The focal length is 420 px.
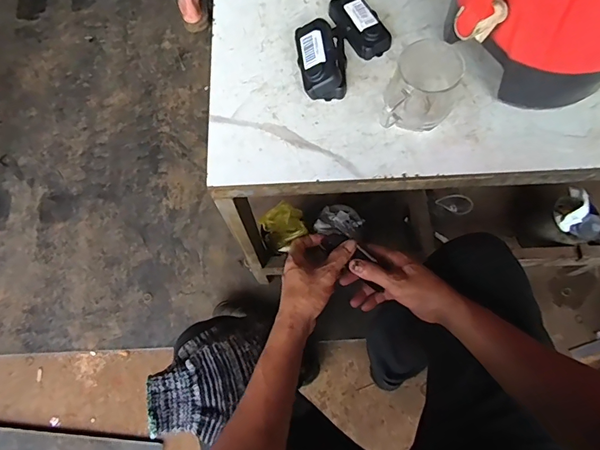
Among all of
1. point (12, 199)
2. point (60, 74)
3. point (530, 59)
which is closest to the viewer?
point (530, 59)

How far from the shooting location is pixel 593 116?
1.789 ft

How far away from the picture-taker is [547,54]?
45.5 cm

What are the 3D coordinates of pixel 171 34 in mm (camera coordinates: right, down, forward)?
(-418, -615, 1355)

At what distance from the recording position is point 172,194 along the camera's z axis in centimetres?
118.4

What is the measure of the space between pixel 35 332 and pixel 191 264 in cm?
42.5

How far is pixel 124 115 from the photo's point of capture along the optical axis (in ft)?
4.139

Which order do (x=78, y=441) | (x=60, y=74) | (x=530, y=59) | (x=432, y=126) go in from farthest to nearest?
(x=60, y=74) > (x=78, y=441) > (x=432, y=126) > (x=530, y=59)

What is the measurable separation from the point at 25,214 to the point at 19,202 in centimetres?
4.4

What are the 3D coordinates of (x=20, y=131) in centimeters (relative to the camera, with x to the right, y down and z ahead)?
(-83.8, -27.9, 124.1)

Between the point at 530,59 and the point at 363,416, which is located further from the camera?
the point at 363,416

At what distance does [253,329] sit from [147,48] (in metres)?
1.138

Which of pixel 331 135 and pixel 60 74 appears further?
pixel 60 74

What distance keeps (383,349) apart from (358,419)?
0.219m

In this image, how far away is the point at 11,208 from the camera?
116.7 cm

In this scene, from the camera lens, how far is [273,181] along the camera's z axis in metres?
0.537

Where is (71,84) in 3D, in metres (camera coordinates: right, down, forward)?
(-0.718, -0.442, 1.303)

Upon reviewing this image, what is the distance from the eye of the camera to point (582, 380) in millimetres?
450

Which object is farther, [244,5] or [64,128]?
[64,128]

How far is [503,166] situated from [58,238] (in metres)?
1.104

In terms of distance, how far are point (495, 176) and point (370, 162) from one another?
15.5 centimetres

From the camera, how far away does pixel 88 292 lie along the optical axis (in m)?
1.082

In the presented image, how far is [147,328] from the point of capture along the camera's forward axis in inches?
40.93
